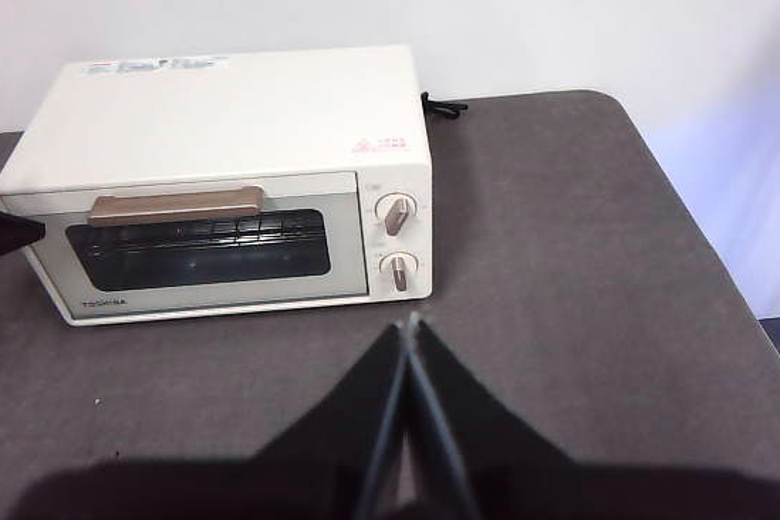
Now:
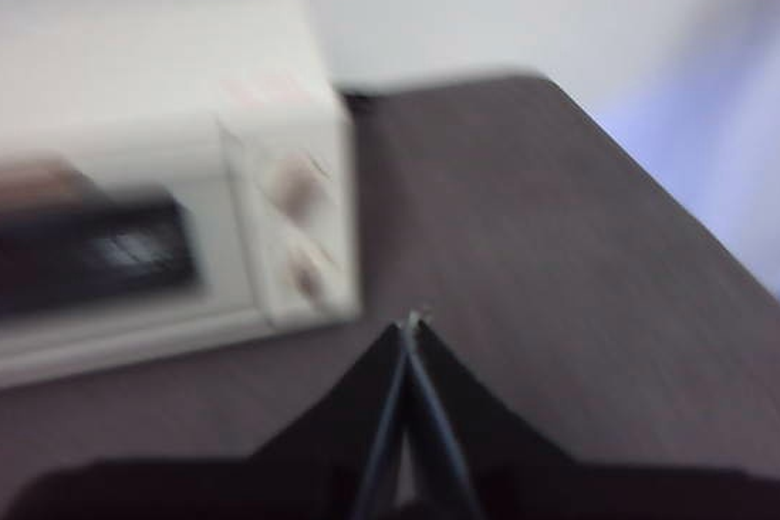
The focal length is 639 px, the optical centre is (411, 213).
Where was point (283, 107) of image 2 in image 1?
[394, 162]
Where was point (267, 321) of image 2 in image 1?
[368, 293]
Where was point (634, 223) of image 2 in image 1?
[659, 242]
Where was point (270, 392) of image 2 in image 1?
[367, 342]
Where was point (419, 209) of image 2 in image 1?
[487, 213]
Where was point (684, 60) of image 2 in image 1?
[749, 84]
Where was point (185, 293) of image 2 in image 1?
[316, 269]
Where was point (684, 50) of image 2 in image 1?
[749, 75]
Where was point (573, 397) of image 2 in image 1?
[580, 372]
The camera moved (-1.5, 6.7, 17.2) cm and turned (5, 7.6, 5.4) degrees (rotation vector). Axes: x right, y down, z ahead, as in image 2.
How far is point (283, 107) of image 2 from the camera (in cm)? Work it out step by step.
Match in image 1: (394, 162)
Lens distortion: small
Without the rotation = (394, 162) rotated by (-5, -7.6, -5.4) degrees = (306, 223)
Disparity in y = 223 - 107 = 116 px
Pixels from centre = 223 - 213 = 10 px
Depth = (focal length × move down - pixels from centre × move ahead) / disparity = (639 × 6.7 - 10 × 17.2) / 116 = (4281.3 - 172) / 116 = 4109.3 / 116 = 35.4 cm
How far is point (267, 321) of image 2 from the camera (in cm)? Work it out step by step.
Match in image 1: (368, 293)
Lens distortion: small
Without the rotation = (368, 293) rotated by (-5, -7.6, -5.4) degrees = (291, 360)
Disparity in y = 360 - 321 = 39 px
Pixels from centre = 360 - 213 = 147 px
Depth = (focal length × move down - pixels from centre × move ahead) / disparity = (639 × 6.7 - 147 × 17.2) / 39 = (4281.3 - 2528.4) / 39 = 1752.9 / 39 = 44.9 cm
